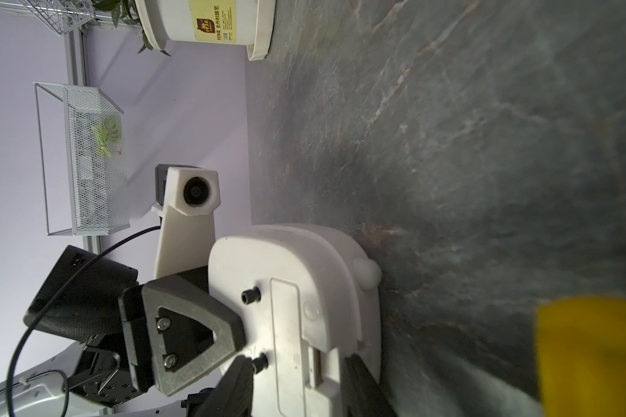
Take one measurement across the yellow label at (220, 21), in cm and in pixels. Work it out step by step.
Real size ≈ 4.8 cm
Opposite edges: (193, 21), (235, 21)
Size in pixels = 235 − 193 = 42 px
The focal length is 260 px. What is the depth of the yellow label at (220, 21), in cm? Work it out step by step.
Depth = focal length × real size / size in pixels = 260 × 4.8 / 42 = 29.7 cm
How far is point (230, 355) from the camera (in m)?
0.13
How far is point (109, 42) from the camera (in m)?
0.61
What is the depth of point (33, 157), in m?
0.58
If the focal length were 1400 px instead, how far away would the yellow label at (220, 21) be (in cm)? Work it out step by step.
Depth = focal length × real size / size in pixels = 1400 × 4.8 / 42 = 160.0 cm
